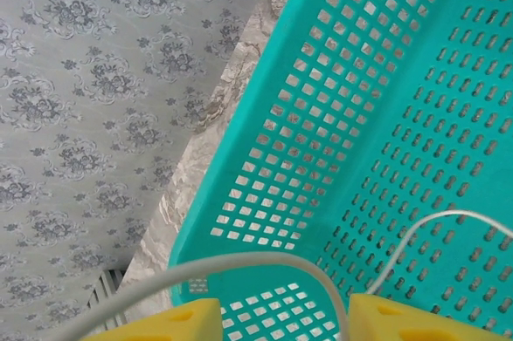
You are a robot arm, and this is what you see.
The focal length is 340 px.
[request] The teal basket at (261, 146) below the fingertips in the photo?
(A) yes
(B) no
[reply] B
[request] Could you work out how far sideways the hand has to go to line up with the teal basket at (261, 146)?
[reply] 0.5in to the left.
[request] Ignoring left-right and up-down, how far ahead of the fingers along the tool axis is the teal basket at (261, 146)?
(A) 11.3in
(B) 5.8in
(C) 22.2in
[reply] B
